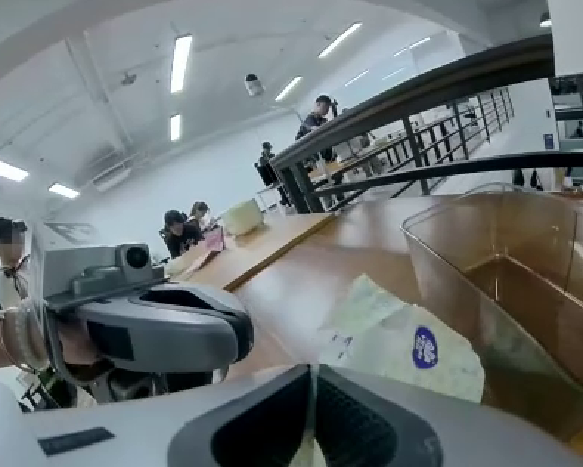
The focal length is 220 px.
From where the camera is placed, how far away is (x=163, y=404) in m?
0.060

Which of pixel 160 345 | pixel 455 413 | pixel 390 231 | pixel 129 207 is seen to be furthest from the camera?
pixel 129 207

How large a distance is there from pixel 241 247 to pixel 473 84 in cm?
80.2

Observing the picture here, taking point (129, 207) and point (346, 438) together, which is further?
point (129, 207)

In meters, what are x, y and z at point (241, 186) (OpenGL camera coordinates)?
(-1.195, 1.113, -5.302)

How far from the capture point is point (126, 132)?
3.947 metres

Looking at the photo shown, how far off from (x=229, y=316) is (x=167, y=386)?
0.209 ft

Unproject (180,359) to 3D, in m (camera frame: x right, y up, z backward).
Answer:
(-0.051, -0.055, -0.086)

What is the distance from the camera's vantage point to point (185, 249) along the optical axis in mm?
2300

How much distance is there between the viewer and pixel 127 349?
8.8 cm

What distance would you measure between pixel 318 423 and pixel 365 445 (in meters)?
0.034

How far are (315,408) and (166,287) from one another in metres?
0.128

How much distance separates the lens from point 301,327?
288mm

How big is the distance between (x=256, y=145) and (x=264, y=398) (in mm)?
5843

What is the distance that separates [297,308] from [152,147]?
597.2 cm

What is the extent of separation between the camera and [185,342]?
8.7 cm

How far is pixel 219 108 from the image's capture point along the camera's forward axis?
492.8cm

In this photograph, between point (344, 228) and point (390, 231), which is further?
point (344, 228)

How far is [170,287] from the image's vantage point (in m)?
0.149

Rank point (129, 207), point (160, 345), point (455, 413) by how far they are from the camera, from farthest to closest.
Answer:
point (129, 207) > point (160, 345) > point (455, 413)

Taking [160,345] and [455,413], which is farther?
[160,345]

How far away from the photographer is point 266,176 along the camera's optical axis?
411.2cm

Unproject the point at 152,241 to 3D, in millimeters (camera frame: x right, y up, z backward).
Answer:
(-3196, -127, -4789)
